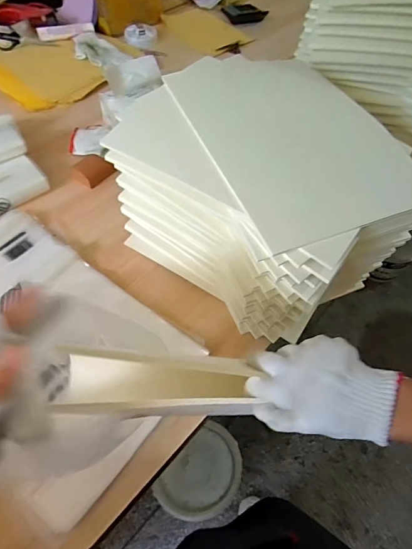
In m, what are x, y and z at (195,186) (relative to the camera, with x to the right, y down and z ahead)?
(-0.013, -0.114, 0.495)

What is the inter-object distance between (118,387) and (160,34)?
1.077 metres

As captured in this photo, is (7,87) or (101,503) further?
(7,87)

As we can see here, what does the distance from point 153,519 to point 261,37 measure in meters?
1.462

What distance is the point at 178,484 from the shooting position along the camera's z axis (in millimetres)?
988

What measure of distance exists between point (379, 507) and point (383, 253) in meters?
1.006

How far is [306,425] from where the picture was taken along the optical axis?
345 mm

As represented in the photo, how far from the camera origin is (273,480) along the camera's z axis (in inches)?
48.29

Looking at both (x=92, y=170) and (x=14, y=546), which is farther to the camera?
(x=92, y=170)

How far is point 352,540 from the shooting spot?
1.118 m

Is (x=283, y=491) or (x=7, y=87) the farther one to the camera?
(x=283, y=491)

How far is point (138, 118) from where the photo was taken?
1.831 feet

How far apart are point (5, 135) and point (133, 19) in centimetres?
59.5

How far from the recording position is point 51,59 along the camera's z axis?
99.4 cm

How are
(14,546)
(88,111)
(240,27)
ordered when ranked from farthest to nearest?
(240,27) > (88,111) > (14,546)

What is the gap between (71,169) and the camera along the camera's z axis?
2.655ft

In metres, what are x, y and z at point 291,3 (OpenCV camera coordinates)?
(0.273, -0.865, 1.191)

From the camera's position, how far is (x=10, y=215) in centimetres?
73.9

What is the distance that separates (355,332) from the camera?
1.415 m

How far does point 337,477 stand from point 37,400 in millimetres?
1223

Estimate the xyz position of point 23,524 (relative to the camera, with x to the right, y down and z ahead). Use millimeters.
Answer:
(-222, 306, 484)

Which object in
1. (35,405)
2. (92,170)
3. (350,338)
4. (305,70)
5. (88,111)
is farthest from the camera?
(350,338)

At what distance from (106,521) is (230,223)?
0.415 m
